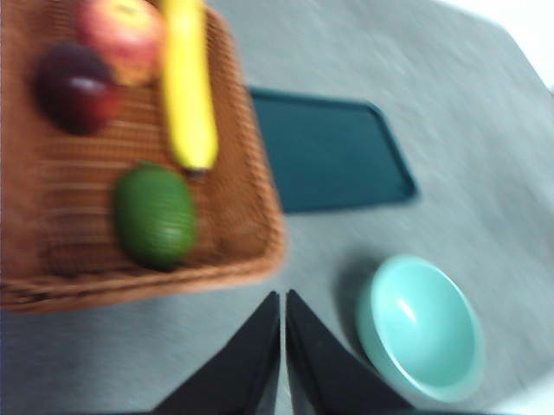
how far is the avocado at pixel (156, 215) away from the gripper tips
About 17.4 cm.
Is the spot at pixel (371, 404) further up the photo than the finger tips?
No.
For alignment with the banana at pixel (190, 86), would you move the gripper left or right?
The banana at pixel (190, 86)? left.
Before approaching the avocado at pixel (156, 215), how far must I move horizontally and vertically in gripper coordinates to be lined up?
The in-plane displacement from the gripper axis to the avocado at pixel (156, 215) amounts to 8.8 cm to the left and 2.9 cm down.
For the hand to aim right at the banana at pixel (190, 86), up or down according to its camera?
I'd say up.
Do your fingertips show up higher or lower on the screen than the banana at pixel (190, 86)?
The fingertips are lower in the picture.
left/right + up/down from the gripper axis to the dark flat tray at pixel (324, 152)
It's 4.8 cm to the right and 3.2 cm down in the gripper's frame.
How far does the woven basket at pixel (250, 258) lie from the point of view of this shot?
29.6 cm or so.
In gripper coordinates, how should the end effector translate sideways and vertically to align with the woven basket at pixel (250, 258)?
The alignment correction needed for the woven basket at pixel (250, 258) in gripper coordinates is 2.6 cm to the left and 6.9 cm down.
